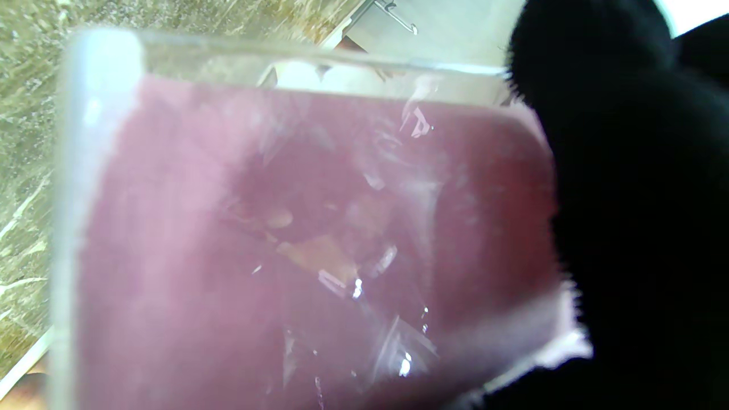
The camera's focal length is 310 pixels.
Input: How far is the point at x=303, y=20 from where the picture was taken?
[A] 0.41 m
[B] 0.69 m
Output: A
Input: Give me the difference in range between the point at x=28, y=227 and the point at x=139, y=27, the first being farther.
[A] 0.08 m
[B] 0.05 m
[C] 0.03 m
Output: C
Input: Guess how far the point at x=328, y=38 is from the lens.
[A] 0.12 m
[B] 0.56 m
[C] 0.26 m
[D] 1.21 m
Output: B
